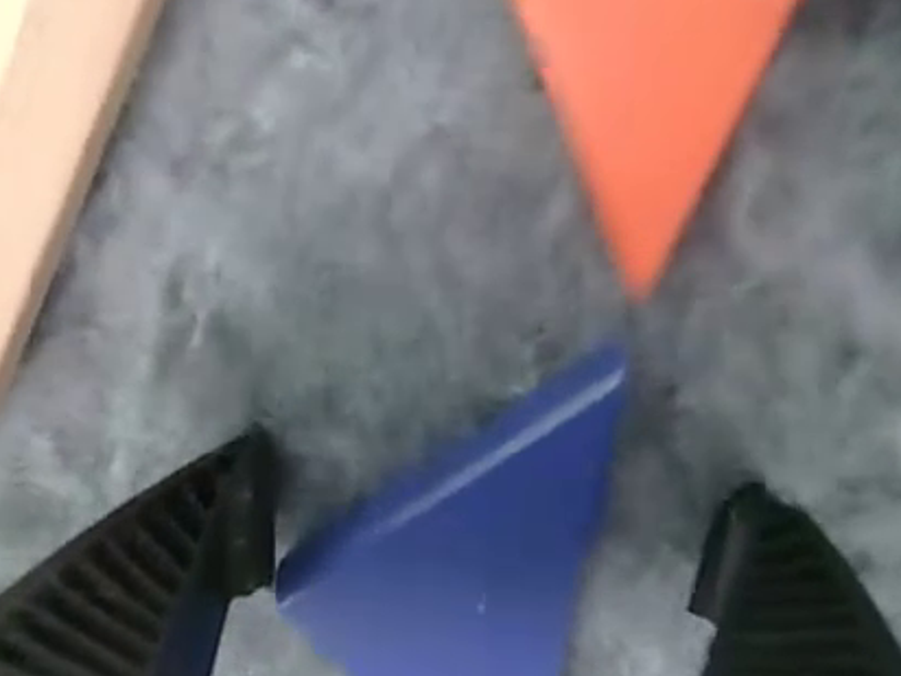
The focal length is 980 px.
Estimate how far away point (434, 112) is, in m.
0.102
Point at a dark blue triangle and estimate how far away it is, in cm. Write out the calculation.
Pixel: (438, 591)
Edge pixels: (322, 530), (575, 593)
Size in the image = √((575 - 322)² + (593 - 530)²) = 261 px
True size ≈ 2.9 cm
Depth = focal length · true size / size in the image = 980 · 2.9 / 261 = 10.9 cm
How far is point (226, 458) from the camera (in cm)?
11.3
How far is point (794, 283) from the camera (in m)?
0.105
